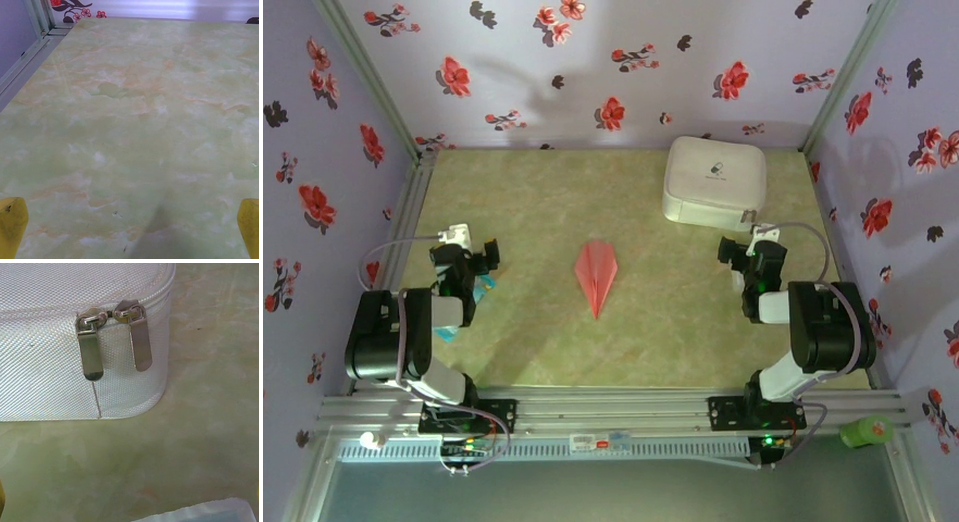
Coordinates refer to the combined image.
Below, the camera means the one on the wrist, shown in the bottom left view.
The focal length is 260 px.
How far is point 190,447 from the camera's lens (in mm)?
171

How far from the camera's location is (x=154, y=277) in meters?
0.13

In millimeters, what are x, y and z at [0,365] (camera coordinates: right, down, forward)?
(-72, -15, 139)

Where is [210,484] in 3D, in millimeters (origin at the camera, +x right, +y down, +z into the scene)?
(49, 55, 156)

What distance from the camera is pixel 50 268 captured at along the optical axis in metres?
0.14

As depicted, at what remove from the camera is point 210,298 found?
0.28m

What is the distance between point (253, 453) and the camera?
0.17 m

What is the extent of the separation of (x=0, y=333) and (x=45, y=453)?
3.41 inches

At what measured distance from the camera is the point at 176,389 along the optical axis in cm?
20.3

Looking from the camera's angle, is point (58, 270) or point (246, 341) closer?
point (58, 270)

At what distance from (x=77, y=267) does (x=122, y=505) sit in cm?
13.8

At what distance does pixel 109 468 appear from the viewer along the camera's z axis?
0.17 m

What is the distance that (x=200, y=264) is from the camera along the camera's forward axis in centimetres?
33.1

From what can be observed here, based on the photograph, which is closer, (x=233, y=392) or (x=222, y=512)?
(x=222, y=512)

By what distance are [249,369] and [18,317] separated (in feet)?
0.58

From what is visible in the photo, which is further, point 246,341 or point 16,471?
point 246,341

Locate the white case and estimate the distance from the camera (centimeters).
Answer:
[11, 326], 12.2 centimeters

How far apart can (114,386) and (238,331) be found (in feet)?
0.50
